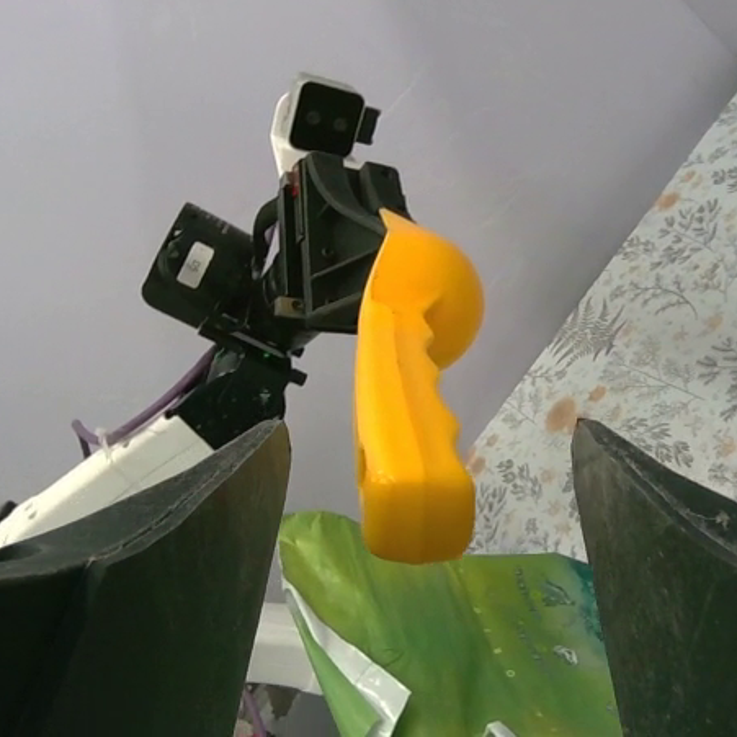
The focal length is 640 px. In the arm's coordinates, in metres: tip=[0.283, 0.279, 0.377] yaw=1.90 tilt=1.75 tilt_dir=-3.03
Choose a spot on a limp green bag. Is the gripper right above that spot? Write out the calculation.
Limp green bag: pixel (471, 646)
Spot straight below the gripper: (430, 434)
Offset right in the picture ≈ -0.135 m, after correcting for the viewing angle (in raw pixels, the point is right of the landing spot)
Offset up in the picture ≈ 0.065 m, after correcting for the viewing angle (in raw pixels, the point is below the landing spot)
Picture right, in the arm's axes = (cos(yaw), sin(yaw)) = (cos(1.90), sin(1.90)) = (-0.323, 0.946)
Picture up, in the arm's axes = (-sin(yaw), cos(yaw)) = (-0.946, -0.323)
Move = offset right × picture right + offset up × picture up = -0.135 × (-0.323, 0.946) + 0.065 × (-0.946, -0.323) = (-0.018, -0.149) m
Target = tip + move = (0.283, 0.279) + (-0.018, -0.149) = (0.265, 0.130) m
Length of the move = √((-0.018)² + (-0.149)²) = 0.150 m
Lined up (within 0.02 m)? 0.150 ≥ 0.02, so no
